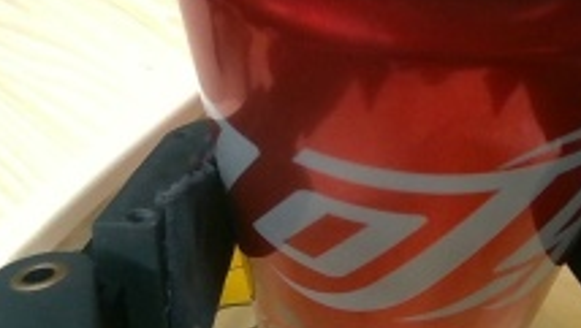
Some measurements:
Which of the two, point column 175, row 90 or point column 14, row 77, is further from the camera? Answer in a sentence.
Point column 14, row 77 is the more distant one.
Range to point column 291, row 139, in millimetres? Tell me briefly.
Approximately 62 millimeters.
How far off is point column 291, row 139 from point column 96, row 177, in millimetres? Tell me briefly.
approx 86 millimeters
